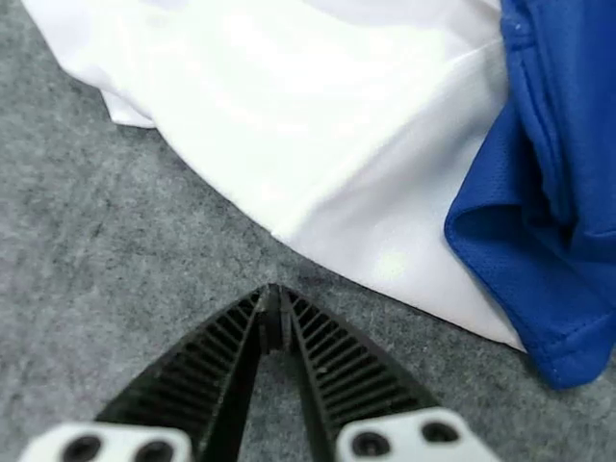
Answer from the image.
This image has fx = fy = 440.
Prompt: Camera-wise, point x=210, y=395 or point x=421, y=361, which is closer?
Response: Point x=210, y=395 is the nearer one.

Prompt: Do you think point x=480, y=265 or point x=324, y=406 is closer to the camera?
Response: The nearer one is point x=324, y=406.

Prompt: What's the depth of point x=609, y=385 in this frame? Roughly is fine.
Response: It's roughly 14 cm from the lens.

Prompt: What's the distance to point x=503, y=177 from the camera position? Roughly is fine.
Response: Close to 13 cm.

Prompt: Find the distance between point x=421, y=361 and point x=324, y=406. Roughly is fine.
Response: About 7 cm apart.

